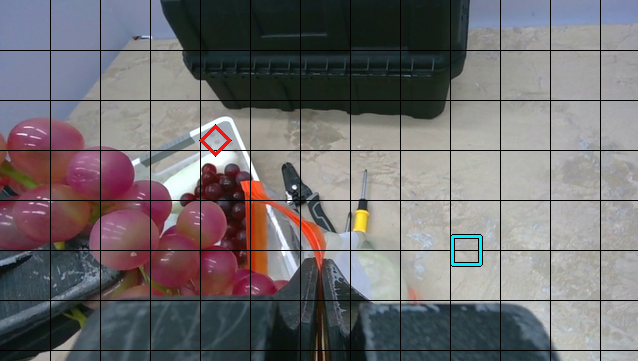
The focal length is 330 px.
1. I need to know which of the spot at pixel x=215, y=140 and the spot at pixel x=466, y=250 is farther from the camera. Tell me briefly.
That would be the spot at pixel x=215, y=140.
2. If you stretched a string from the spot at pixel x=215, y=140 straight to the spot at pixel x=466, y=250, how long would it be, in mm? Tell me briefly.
It's about 374 mm.
